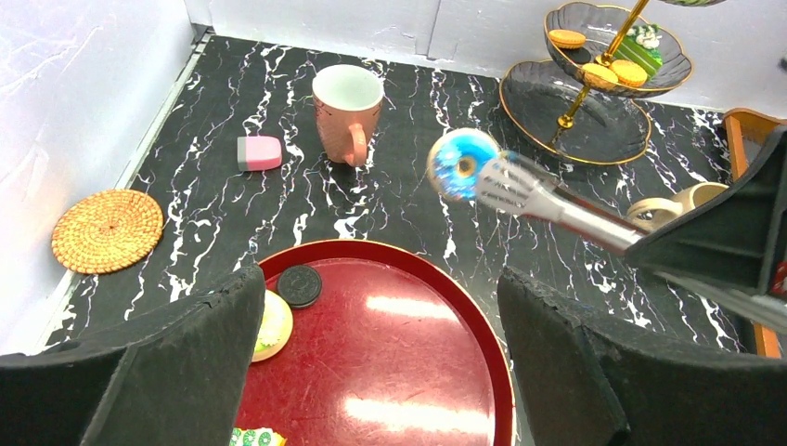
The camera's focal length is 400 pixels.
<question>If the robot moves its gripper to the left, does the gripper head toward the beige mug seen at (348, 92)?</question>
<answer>yes</answer>
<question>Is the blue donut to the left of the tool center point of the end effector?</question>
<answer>no</answer>
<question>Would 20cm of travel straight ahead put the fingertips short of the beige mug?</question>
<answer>yes</answer>
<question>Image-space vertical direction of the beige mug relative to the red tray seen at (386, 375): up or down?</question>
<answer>up</answer>
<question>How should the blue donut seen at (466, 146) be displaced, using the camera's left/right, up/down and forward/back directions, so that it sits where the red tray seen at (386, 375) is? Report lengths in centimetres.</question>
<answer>left: 7.5cm, down: 21.7cm and forward: 0.8cm</answer>
